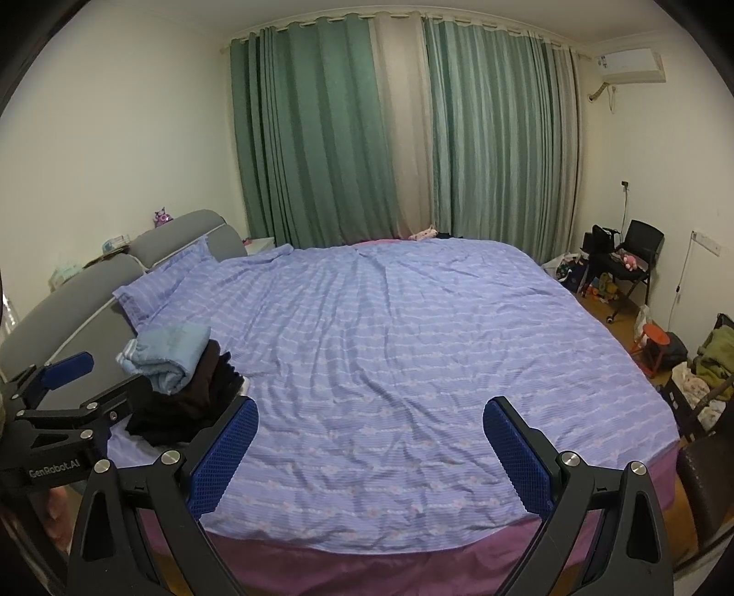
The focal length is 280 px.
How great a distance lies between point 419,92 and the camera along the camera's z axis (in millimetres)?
1834

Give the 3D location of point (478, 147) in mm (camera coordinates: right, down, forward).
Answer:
(948, -1464, 2025)

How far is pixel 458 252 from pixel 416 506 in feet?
4.572

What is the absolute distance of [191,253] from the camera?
126.1cm

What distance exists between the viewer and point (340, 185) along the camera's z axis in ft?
7.635

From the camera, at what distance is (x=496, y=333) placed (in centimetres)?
87.2

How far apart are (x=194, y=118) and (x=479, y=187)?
252.1cm

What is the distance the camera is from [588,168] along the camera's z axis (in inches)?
77.40

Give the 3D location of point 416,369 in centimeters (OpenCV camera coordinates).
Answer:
(12.8, 14.8, 76.2)

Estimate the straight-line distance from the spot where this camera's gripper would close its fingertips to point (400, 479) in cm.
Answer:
47.6

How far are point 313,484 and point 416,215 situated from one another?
2.354m

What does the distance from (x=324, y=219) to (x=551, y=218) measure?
2268 mm

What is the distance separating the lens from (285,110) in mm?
1921

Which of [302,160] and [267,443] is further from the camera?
[302,160]

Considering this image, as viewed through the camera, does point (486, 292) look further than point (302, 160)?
No

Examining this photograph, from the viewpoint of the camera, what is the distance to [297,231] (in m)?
2.494

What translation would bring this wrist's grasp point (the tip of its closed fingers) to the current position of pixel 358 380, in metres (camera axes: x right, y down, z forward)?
(-0.030, 0.138, 0.618)

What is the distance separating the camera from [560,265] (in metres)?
2.279

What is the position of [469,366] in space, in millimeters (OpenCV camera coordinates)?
(282, 143, 754)

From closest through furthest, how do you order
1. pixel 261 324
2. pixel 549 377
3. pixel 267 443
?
pixel 267 443 → pixel 549 377 → pixel 261 324

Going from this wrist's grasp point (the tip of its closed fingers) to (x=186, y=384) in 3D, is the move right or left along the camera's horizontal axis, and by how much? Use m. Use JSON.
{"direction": "left", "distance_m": 0.397}

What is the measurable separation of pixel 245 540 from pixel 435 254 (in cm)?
152.4

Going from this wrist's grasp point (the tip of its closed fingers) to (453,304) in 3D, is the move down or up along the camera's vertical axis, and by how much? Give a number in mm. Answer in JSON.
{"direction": "up", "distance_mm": 78}

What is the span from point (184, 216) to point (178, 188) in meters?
0.349

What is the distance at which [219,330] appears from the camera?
35.90 inches

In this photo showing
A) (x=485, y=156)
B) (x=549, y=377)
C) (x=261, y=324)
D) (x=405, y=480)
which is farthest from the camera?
(x=485, y=156)

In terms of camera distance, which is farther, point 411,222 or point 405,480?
point 411,222
